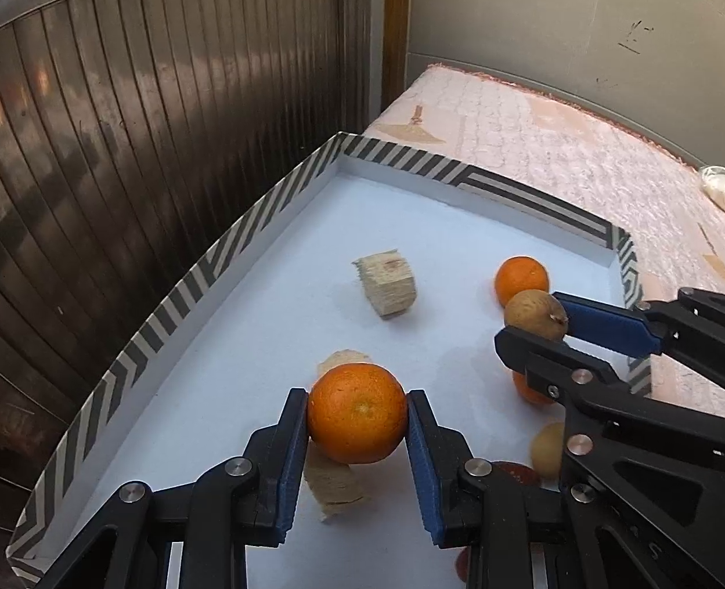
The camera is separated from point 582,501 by 6 cm.
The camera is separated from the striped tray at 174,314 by 15 cm.
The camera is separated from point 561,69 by 55 cm.
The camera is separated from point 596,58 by 49 cm.
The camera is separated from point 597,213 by 27 cm.
